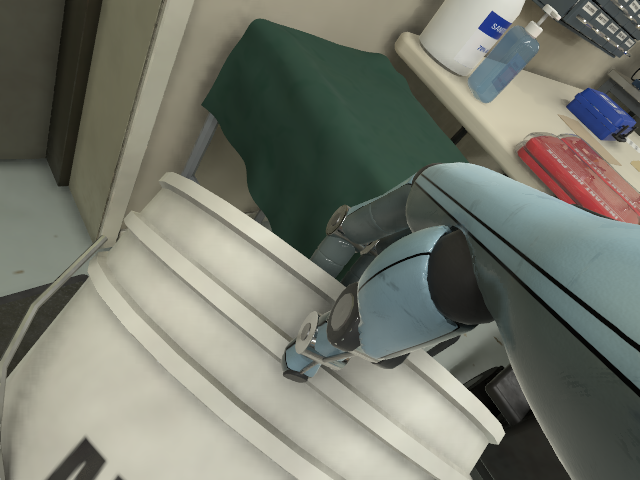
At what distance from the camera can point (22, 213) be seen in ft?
3.52

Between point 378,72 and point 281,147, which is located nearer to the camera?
point 281,147

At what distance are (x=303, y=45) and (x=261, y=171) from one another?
0.813 ft

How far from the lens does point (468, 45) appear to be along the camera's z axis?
96.3 cm

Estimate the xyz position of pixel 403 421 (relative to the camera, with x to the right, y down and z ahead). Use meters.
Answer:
(0.040, 0.086, 0.203)

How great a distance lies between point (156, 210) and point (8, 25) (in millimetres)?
930

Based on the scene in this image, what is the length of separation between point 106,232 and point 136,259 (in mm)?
951

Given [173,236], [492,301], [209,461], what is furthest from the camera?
[173,236]

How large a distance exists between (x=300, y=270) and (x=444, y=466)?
12.3 centimetres

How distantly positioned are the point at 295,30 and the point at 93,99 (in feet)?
1.61

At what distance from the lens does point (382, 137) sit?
73.0cm

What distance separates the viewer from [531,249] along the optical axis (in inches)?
3.15

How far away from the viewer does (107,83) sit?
892mm

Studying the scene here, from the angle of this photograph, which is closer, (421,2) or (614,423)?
(614,423)

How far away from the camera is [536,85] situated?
1.53 m

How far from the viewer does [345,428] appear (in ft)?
0.64

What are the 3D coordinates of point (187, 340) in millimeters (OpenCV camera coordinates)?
(-62, 47, 200)

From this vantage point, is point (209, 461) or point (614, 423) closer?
point (614, 423)

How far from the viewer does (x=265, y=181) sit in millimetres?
788

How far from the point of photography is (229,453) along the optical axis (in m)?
0.19

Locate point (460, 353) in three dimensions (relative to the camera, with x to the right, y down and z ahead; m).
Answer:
(0.531, 0.429, 1.611)

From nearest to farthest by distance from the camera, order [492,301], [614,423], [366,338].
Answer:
1. [614,423]
2. [492,301]
3. [366,338]

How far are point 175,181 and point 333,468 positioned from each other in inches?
7.00
